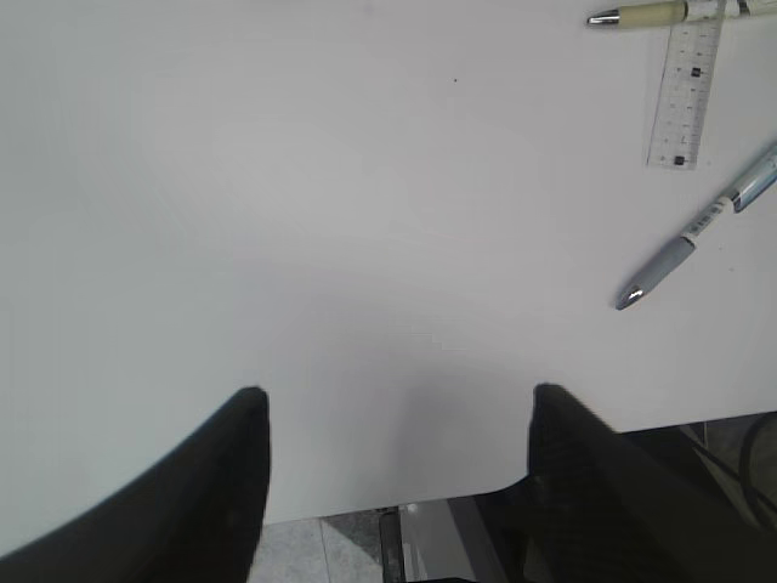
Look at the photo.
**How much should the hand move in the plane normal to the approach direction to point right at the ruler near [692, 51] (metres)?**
0.173 m to the right, 0.067 m up.

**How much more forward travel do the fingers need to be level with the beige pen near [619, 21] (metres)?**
0.271 m.

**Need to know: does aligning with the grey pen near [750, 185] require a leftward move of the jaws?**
No.

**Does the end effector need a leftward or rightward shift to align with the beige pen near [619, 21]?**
Right.

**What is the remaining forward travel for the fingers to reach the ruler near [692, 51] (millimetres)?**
274 mm.

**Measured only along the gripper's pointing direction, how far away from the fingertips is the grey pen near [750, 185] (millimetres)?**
245 mm.

